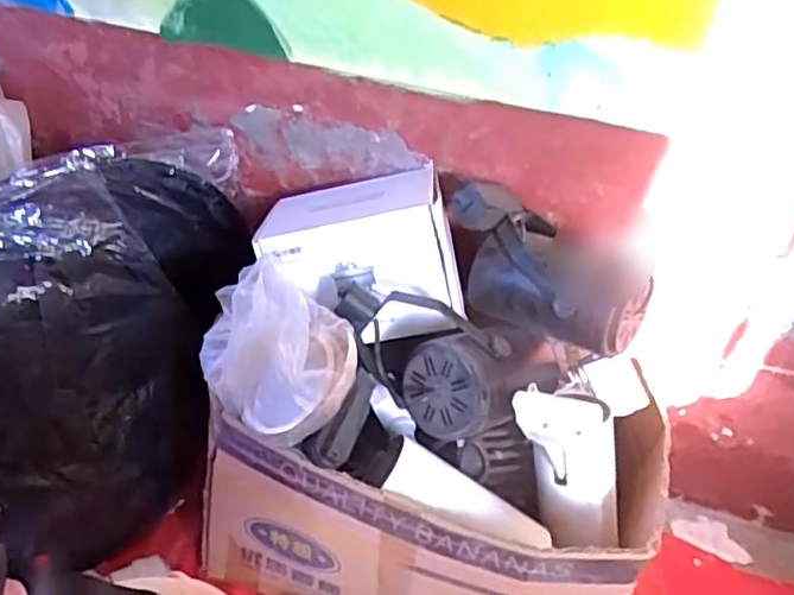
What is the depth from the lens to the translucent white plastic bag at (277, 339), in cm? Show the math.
Opposite edges: (222, 288), (327, 423)
True size across the view ~ 15.9 cm
Size in pixels = sqrt((327 - 222)**2 + (423 - 288)**2) = 171 px
Focal length ~ 730 px
Distance from the camera = focal length * true size / size in pixels = 730 * 15.9 / 171 = 67.9 cm
